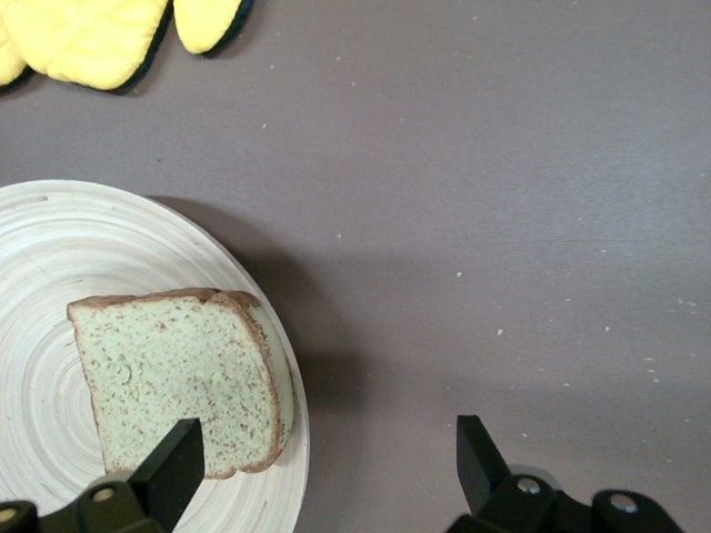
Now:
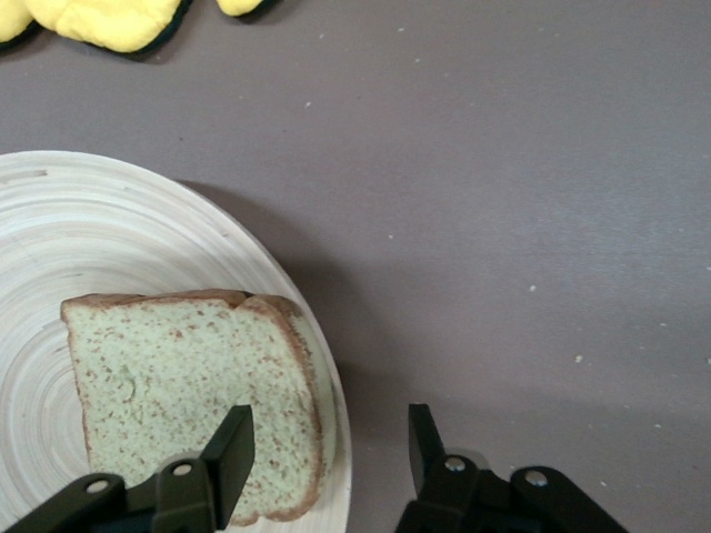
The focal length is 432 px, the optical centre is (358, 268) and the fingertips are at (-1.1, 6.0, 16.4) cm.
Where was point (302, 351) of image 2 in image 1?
[258, 334]
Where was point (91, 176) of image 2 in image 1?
[83, 199]
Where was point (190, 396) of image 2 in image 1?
[175, 376]
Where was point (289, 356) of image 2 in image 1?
[248, 339]
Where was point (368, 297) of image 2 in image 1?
[322, 287]
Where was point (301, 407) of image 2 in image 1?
[261, 379]
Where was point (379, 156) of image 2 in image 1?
[326, 167]
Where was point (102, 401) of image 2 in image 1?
[106, 384]
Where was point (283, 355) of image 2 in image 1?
[244, 339]
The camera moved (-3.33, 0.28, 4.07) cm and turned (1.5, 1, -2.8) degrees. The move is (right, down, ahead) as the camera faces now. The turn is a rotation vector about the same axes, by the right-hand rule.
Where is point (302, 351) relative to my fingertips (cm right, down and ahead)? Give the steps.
In image 1: (258, 334)
Lens distortion: small
With the camera's turn undone = (258, 334) rotated by (-1.5, -1, 2.8) degrees = (246, 341)
Disparity in x = 246 - 302 = -56 px
Pixels from centre = 246 - 358 = -112 px
Depth = (focal length × move right - pixels from centre × move ahead) / disparity = (432 × (-3.33) - (-112) × 4.07) / (-56) = (-1438.56 - (-455.84)) / (-56) = -982.72 / (-56) = 17.5 cm
Right of the camera = (x - centre x) × depth / focal length = (302 - 358) × 17.5 / 432 = -2.3 cm
Down from the camera = (y - centre y) × depth / focal length = (351 - 268) × 17.5 / 432 = 3.4 cm
Offset = (right, down, depth) - fingertips = (-2.3, 3.4, 17.5) - (-1.1, 6.0, 16.4) = (-1.2, -2.6, 1.1) cm
Is that point where the fingertips would close? no
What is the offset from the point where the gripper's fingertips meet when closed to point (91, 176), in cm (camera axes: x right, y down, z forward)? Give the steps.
In image 1: (83, 199)
Lens distortion: small
With the camera's turn undone = (83, 199) rotated by (-1.5, -1, 2.8) degrees = (77, 196)
Disparity in y = 196 - 176 = 20 px
Pixels from centre = 196 - 268 = -72 px
Depth = (focal length × move down - pixels from centre × move ahead) / disparity = (432 × 0.28 - (-72) × 4.07) / 20 = (120.96 - (-293.04)) / 20 = 414 / 20 = 20.7 cm
Right of the camera = (x - centre x) × depth / focal length = (91 - 358) × 20.7 / 432 = -12.8 cm
Down from the camera = (y - centre y) × depth / focal length = (176 - 268) × 20.7 / 432 = -4.4 cm
Offset = (right, down, depth) - fingertips = (-12.8, -4.4, 20.7) - (-1.1, 6.0, 16.4) = (-11.7, -10.4, 4.3) cm
Is that point where the fingertips would close? no
